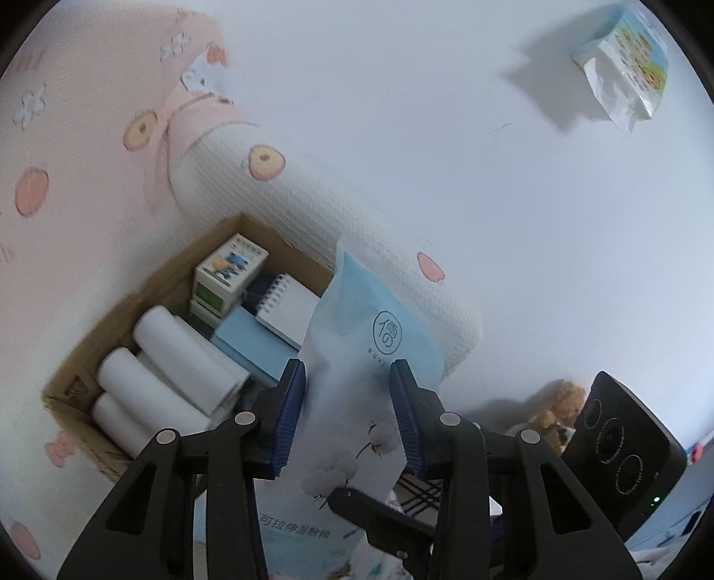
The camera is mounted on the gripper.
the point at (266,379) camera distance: 24.7 centimetres
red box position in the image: Not visible
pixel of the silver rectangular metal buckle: No silver rectangular metal buckle in this image
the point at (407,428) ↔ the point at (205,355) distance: 18.1 centimetres
